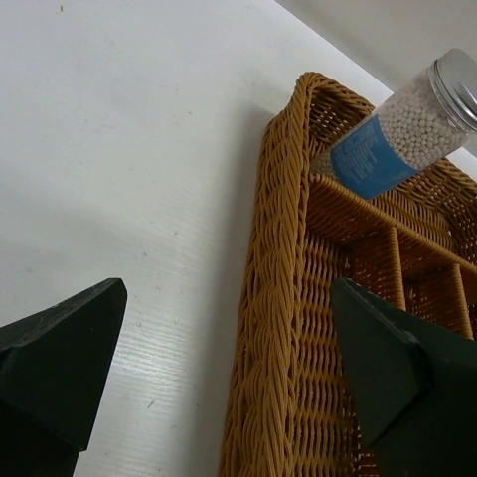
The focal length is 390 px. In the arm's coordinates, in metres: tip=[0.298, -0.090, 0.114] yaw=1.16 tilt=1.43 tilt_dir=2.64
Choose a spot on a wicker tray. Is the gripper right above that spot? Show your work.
Wicker tray: pixel (426, 245)
Spot straight below the gripper: (134, 346)
Error right in the picture ≈ 0.217 m
Error up in the picture ≈ 0.101 m
Picture right, in the arm's axes = (cos(yaw), sin(yaw)) = (cos(1.16), sin(1.16)) = (0.399, 0.917)
Picture up, in the arm's axes = (-sin(yaw), cos(yaw)) = (-0.917, 0.399)
Move = error right * picture right + error up * picture up = 0.217 * (0.399, 0.917) + 0.101 * (-0.917, 0.399) = (-0.006, 0.239) m
Target = tip + move = (0.298, -0.090) + (-0.006, 0.239) = (0.292, 0.149) m
Length of the move = sqrt((-0.006)^2 + 0.239^2) = 0.239 m
Lined up (within 0.02 m)? 0.239 >= 0.02, so no
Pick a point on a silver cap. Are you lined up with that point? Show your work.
Silver cap: pixel (463, 88)
Spot straight below the gripper: (134, 346)
Error right in the picture ≈ 0.128 m
Error up in the picture ≈ 0.139 m
Picture right, in the arm's axes = (cos(yaw), sin(yaw)) = (cos(1.16), sin(1.16)) = (0.399, 0.917)
Picture up, in the arm's axes = (-sin(yaw), cos(yaw)) = (-0.917, 0.399)
Move = error right * picture right + error up * picture up = 0.128 * (0.399, 0.917) + 0.139 * (-0.917, 0.399) = (-0.076, 0.173) m
Target = tip + move = (0.298, -0.090) + (-0.076, 0.173) = (0.222, 0.083) m
Length of the move = sqrt((-0.076)^2 + 0.173^2) = 0.189 m
Lined up (within 0.02 m)? 0.189 >= 0.02, so no
